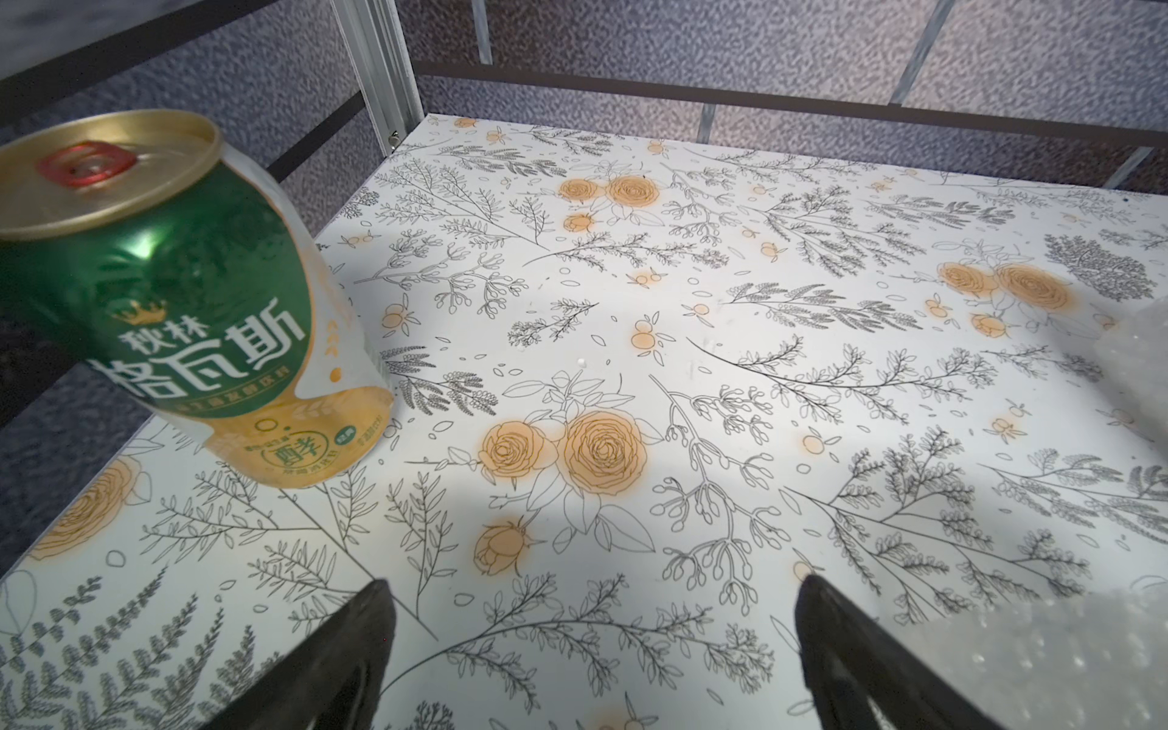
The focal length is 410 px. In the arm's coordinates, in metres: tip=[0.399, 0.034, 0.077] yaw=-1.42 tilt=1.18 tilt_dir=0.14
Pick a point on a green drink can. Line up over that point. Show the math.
Green drink can: pixel (177, 297)
Where the gripper would land: (586, 641)
Gap right in the picture ≈ -0.099 m
Gap up in the picture ≈ 0.050 m
Picture right, in the arm's axes = (cos(yaw), sin(yaw)) = (cos(-1.42), sin(-1.42)) = (0.150, -0.989)
Picture up, in the arm's axes = (-sin(yaw), cos(yaw)) = (0.989, 0.150)
Move = gap right × picture right + gap up × picture up = -0.099 × (0.150, -0.989) + 0.050 × (0.989, 0.150) = (0.035, 0.105) m
Target = tip + move = (0.399, 0.034) + (0.035, 0.105) = (0.434, 0.139) m
Distance to move = √(0.035² + 0.105²) = 0.111 m
Lined up already (within 0.02 m)? 0.111 ≥ 0.02, so no
